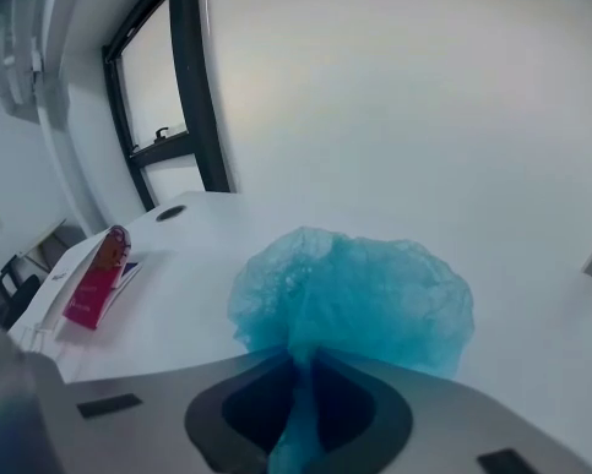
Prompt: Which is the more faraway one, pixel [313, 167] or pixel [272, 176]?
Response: pixel [272, 176]

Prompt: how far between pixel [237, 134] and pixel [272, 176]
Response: 0.22 m

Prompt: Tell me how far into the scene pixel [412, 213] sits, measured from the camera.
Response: 0.52 m

